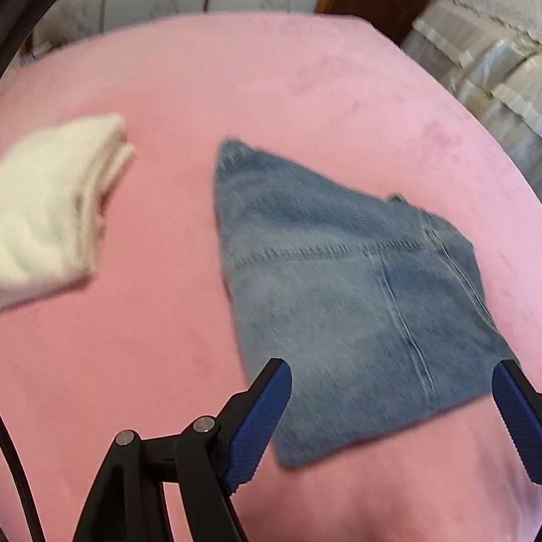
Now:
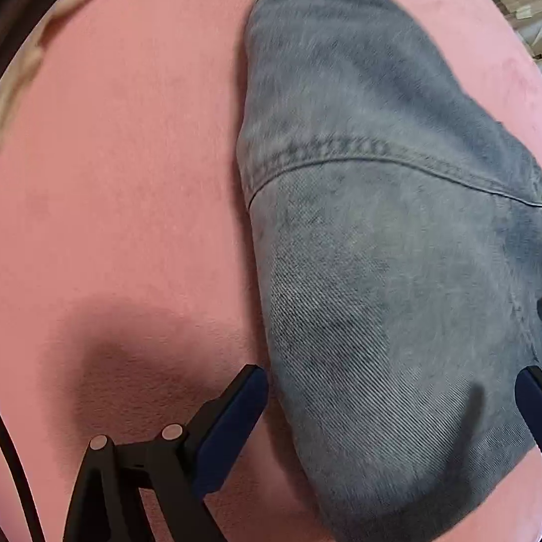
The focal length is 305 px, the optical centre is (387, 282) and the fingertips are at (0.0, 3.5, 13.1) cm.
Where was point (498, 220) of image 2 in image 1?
[375, 267]
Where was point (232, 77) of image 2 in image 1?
[214, 226]
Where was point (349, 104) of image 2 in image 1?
[258, 237]
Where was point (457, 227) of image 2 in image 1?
[331, 282]
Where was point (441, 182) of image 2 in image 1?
[315, 261]
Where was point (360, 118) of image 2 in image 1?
[263, 242]
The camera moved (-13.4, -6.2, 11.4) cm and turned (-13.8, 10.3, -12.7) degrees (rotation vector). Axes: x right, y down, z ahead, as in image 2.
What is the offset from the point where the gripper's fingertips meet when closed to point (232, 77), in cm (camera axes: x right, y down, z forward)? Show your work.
Match in image 1: (214, 226)
Lens distortion: too large to triangulate
Estimated depth ≈ 12.8 cm
Right of the camera ≈ -8.9 cm
Down from the camera ≈ -11.7 cm
Offset = (right, down, depth) − fingertips = (-8.9, -11.7, 12.8) − (0.0, 3.5, 13.1) = (-8.9, -15.2, -0.3) cm
If I closed now, would that point be between the fingertips? no
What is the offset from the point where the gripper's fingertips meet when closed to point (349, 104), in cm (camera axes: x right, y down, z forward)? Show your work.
Match in image 1: (258, 237)
Lens distortion: too large to triangulate
Estimated depth ≈ 11.4 cm
Right of the camera ≈ -1.6 cm
Down from the camera ≈ -7.6 cm
Offset = (right, down, depth) − fingertips = (-1.6, -7.6, 11.4) − (0.0, 3.5, 13.1) = (-1.6, -11.1, -1.7) cm
If I closed now, would that point be between the fingertips? no
